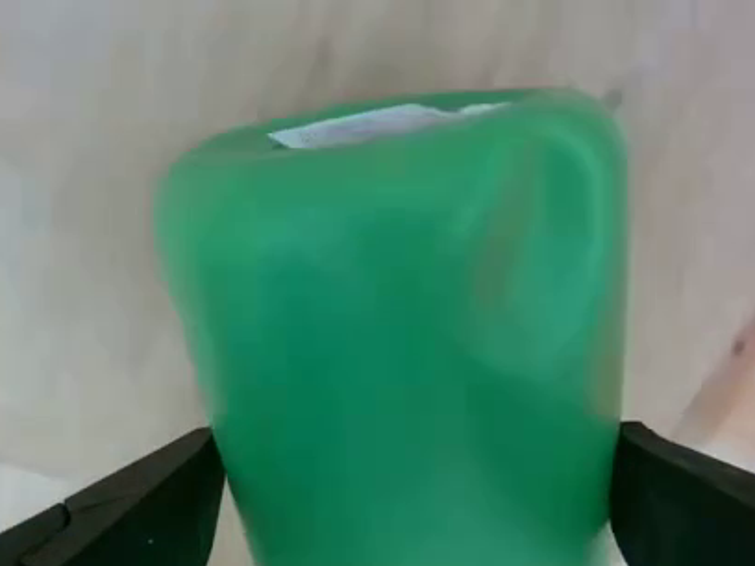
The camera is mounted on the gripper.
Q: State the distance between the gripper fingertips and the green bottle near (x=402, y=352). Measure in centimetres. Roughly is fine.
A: About 3 cm straight-line.
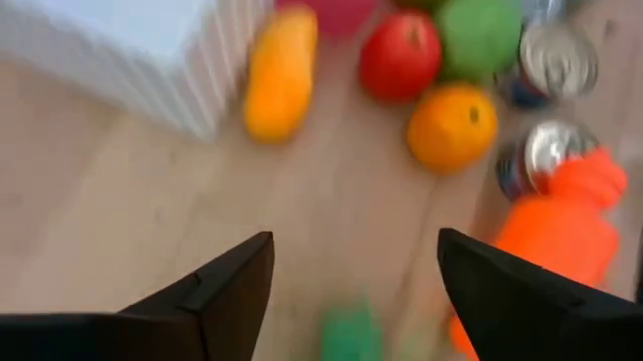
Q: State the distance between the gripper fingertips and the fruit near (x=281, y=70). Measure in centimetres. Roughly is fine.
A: About 18 cm straight-line.
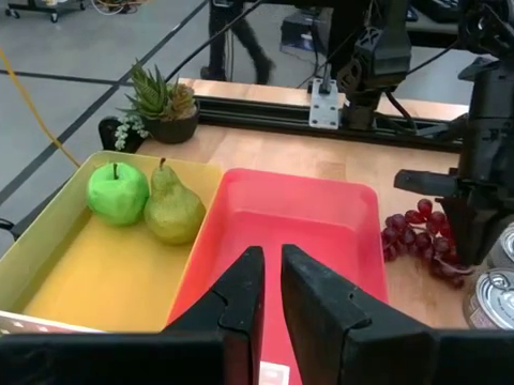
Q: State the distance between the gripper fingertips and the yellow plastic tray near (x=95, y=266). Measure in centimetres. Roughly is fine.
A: About 35 cm straight-line.
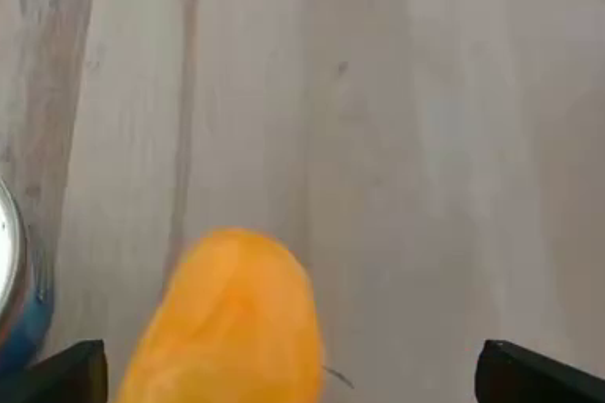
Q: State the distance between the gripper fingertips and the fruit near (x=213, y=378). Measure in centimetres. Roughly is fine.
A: About 4 cm straight-line.
